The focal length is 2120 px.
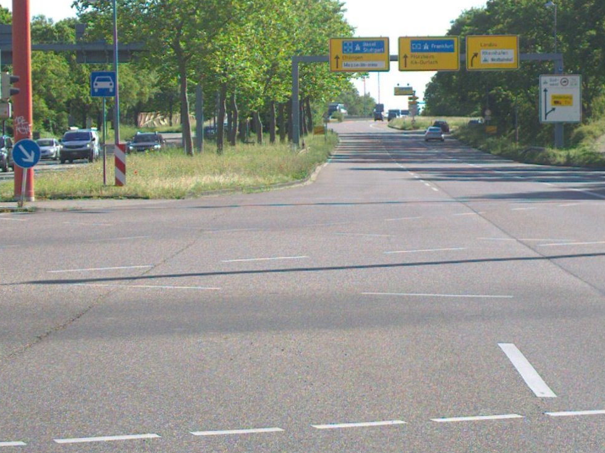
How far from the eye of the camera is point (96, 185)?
49.9 meters

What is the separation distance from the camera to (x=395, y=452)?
34.7 ft

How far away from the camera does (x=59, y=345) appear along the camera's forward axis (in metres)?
15.5

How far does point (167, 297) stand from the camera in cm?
1965

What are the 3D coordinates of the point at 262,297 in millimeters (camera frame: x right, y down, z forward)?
(-368, 661, 19830)

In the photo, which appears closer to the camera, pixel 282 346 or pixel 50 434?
pixel 50 434

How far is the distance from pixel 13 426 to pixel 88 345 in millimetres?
4161

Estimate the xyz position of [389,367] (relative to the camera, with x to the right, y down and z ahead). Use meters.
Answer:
(0.58, 0.93, 14.07)

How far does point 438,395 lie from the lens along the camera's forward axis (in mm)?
12715

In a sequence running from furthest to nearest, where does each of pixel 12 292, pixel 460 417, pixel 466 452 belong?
pixel 12 292 → pixel 460 417 → pixel 466 452

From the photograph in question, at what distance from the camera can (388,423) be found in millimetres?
11668

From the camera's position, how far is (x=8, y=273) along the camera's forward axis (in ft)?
76.9

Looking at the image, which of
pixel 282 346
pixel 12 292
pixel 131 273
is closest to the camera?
pixel 282 346

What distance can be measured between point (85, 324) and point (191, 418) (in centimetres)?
551

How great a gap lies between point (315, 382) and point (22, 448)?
296 cm

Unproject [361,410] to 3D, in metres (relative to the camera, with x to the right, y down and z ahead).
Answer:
(0.34, 1.04, 12.09)

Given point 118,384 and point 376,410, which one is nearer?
point 376,410

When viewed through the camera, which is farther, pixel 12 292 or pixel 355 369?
pixel 12 292

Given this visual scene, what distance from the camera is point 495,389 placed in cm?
1299

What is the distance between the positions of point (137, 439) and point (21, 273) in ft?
41.1

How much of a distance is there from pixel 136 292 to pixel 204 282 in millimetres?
1153

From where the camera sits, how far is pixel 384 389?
13014 millimetres

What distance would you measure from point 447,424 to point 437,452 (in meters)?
0.99
